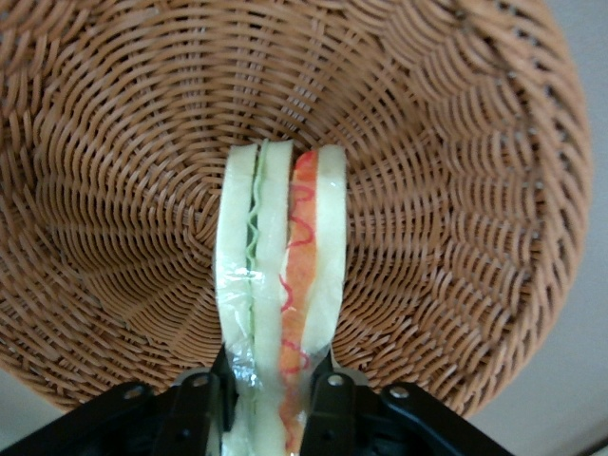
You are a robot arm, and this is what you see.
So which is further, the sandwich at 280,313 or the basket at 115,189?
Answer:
The basket
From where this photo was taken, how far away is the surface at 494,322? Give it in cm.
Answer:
Approximately 16.9 centimetres
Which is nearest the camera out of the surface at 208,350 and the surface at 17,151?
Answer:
The surface at 17,151
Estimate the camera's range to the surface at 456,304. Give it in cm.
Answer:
Approximately 18.9 centimetres
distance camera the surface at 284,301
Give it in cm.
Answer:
Approximately 12.2 centimetres
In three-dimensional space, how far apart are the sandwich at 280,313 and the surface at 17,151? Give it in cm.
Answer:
Approximately 16.0 centimetres
